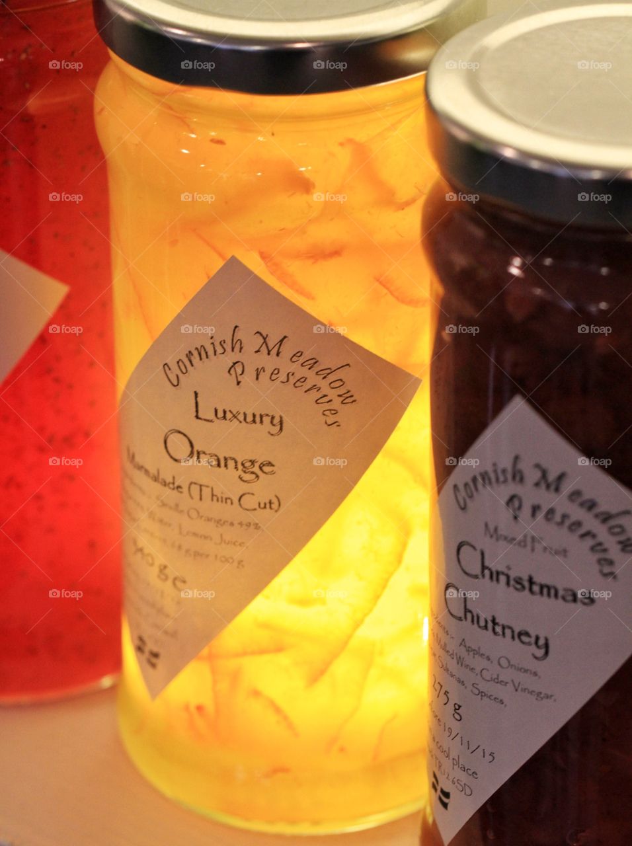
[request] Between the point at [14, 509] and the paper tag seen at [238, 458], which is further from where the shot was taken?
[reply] point at [14, 509]
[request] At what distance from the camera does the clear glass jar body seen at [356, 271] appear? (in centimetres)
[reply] 33.6
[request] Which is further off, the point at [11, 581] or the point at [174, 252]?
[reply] point at [11, 581]
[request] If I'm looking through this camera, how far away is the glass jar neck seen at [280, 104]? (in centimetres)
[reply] 31.9
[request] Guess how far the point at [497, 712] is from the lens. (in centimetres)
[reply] 31.9
